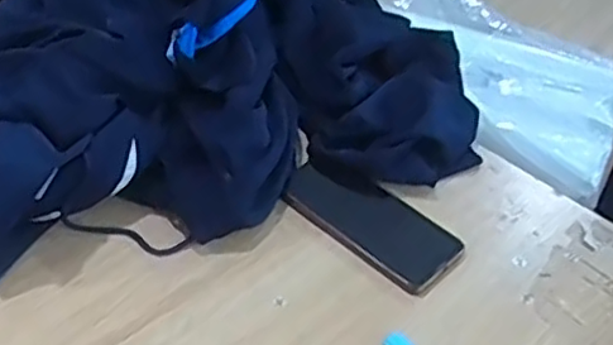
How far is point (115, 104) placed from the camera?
0.643 meters

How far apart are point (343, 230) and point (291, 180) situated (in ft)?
0.242

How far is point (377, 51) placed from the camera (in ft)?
2.639

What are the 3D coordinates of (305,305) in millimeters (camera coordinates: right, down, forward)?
(-2, 109, 634)

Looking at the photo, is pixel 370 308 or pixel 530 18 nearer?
pixel 370 308

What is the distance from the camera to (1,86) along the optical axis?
61.3cm

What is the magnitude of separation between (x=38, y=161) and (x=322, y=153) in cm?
27.8

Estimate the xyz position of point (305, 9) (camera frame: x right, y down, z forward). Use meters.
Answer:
(-0.002, -0.174, 0.810)

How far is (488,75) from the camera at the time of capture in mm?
883

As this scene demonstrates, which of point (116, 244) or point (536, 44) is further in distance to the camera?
point (536, 44)

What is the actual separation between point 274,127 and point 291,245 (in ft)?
0.366

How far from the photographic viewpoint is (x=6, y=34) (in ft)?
2.273

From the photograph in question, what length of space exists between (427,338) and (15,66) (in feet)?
1.367

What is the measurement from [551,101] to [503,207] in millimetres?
179

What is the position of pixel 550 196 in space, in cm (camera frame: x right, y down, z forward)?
(23.4, 2.3, 76.7)

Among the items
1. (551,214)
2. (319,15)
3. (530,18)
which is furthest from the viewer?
(530,18)

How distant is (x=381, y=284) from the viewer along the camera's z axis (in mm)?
660

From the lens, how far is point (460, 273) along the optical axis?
2.189 feet

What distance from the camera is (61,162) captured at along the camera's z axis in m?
0.584

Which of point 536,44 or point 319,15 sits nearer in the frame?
point 319,15

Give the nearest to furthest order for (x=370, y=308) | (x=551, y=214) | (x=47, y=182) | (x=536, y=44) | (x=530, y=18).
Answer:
(x=47, y=182), (x=370, y=308), (x=551, y=214), (x=536, y=44), (x=530, y=18)

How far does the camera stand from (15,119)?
604mm

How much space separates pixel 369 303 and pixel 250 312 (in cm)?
10.4
